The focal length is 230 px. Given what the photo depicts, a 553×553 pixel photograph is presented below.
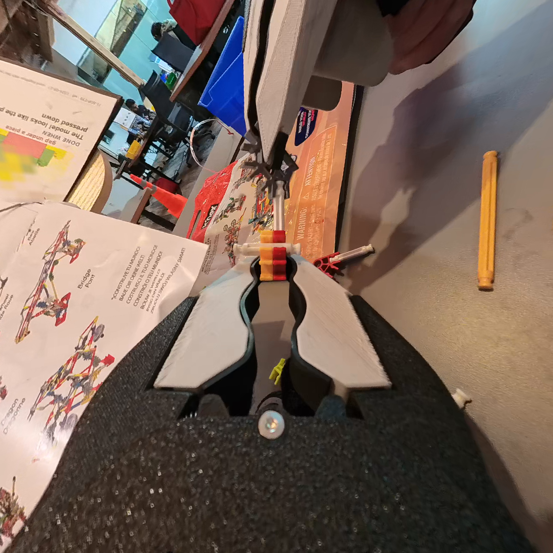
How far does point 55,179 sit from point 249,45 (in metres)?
0.181

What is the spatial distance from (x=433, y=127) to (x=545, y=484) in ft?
0.708

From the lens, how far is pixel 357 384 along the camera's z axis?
63 millimetres

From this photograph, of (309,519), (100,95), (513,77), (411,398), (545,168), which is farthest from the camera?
(100,95)

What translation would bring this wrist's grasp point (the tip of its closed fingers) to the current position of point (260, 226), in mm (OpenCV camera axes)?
(-20, -46, 134)

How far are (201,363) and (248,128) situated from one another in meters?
0.109

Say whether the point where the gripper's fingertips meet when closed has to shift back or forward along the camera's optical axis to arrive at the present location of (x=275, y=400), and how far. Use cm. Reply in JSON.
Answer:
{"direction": "forward", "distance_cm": 2.4}

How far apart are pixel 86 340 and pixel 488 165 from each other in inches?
9.20

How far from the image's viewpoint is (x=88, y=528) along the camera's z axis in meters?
0.038

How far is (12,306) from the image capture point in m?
0.120

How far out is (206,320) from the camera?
3.28 inches

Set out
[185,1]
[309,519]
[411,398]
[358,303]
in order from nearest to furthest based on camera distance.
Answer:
[309,519] < [411,398] < [358,303] < [185,1]

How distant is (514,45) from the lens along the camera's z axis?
160mm

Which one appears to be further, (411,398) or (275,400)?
(275,400)

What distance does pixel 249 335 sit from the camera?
78 mm

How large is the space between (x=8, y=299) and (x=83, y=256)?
51 mm

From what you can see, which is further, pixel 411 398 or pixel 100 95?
pixel 100 95

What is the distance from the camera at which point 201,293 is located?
0.318 ft

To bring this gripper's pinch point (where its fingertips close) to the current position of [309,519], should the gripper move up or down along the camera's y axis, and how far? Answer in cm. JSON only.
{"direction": "down", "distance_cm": 5.6}

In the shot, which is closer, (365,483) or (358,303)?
(365,483)

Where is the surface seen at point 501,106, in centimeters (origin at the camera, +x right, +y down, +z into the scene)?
(14.6, -11.1, 15.1)

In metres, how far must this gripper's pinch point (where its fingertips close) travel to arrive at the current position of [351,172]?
0.131

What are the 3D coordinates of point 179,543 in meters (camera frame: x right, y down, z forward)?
(-0.015, 0.042, 0.037)

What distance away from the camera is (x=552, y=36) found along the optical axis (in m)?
0.146

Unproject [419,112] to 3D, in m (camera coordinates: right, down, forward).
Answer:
(0.119, -0.137, 0.194)

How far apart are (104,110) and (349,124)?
0.233 meters

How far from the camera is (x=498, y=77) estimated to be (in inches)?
6.27
